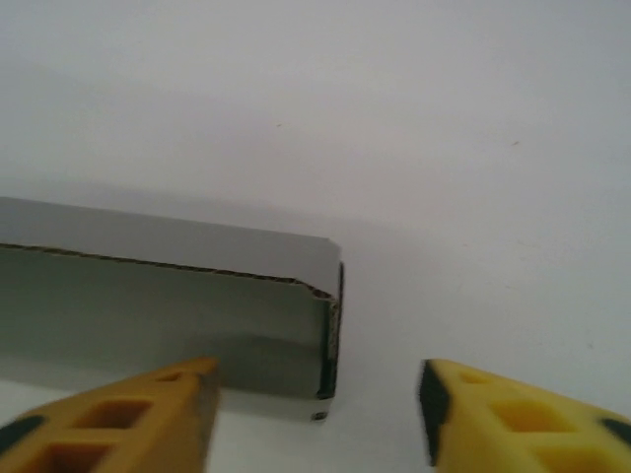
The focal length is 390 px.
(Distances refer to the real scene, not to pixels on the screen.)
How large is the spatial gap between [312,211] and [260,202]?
34 mm

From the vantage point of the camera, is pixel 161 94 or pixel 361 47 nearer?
pixel 161 94

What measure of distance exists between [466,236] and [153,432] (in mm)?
220

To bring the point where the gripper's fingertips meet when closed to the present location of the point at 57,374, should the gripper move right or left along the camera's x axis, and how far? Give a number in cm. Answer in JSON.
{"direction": "left", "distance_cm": 13.3}

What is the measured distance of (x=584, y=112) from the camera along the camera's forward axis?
0.30 metres

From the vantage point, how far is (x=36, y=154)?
0.27 meters

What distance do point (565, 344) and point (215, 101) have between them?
0.944ft

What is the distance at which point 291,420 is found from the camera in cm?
19.0

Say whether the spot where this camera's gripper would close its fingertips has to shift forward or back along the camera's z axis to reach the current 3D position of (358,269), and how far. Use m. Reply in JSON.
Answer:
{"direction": "forward", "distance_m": 0.138}

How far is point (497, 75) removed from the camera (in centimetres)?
32.4

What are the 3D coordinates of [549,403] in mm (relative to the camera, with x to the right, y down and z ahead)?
(43, 31, 70)

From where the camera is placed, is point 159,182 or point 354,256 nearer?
point 354,256

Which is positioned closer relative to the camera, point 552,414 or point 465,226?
point 552,414

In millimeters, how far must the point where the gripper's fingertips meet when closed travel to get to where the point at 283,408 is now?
113

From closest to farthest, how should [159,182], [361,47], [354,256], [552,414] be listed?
[552,414], [354,256], [159,182], [361,47]

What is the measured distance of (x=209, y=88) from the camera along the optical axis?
308mm

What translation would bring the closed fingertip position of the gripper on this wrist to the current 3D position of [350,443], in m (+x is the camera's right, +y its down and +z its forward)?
(0.015, 0.065, 0.092)

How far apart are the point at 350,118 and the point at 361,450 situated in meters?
0.22

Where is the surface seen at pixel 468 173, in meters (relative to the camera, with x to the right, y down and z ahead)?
(0.106, -0.044, 0.270)

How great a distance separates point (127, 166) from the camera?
0.876ft

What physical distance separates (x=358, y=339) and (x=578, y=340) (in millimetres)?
123

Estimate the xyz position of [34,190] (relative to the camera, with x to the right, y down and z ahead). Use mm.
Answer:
(-190, -30, 255)

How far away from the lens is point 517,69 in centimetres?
32.8

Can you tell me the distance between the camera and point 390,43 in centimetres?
34.2

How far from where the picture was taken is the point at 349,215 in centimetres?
25.0

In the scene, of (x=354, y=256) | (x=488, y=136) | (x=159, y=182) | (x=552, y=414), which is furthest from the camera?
(x=488, y=136)

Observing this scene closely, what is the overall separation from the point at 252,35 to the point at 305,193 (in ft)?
0.59
